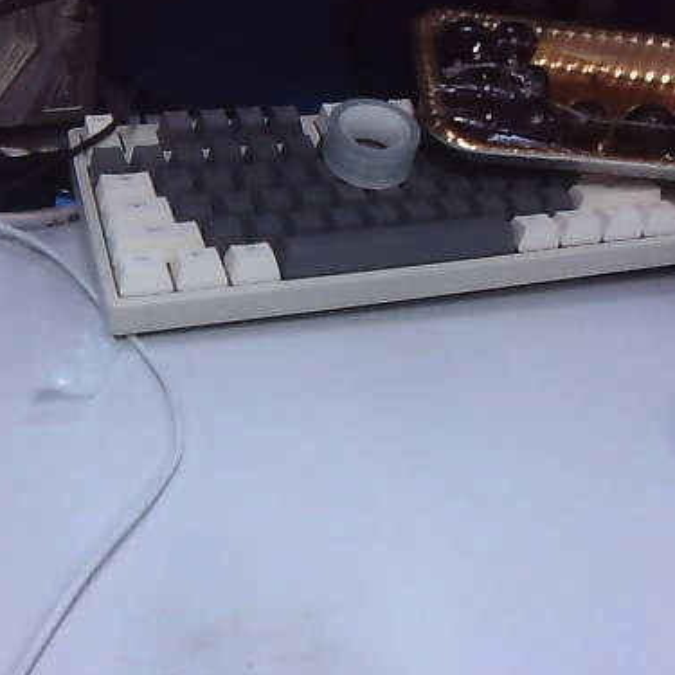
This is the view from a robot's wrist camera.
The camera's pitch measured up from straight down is 54 degrees.
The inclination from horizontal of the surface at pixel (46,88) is 70 degrees.
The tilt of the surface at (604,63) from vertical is 46 degrees.
